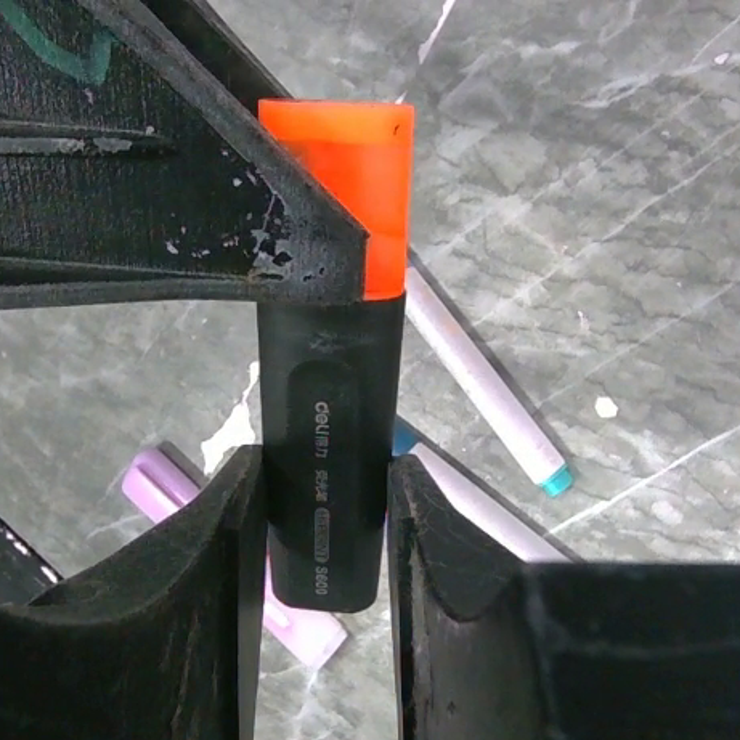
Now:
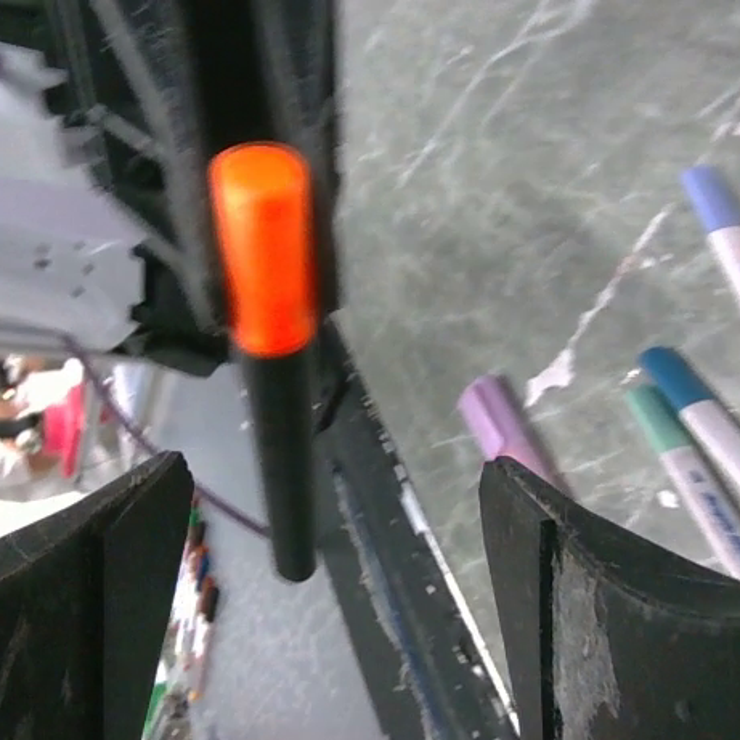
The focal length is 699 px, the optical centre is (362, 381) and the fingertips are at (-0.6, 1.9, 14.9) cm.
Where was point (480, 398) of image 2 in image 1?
[145, 473]
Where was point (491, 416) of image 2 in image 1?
[162, 488]
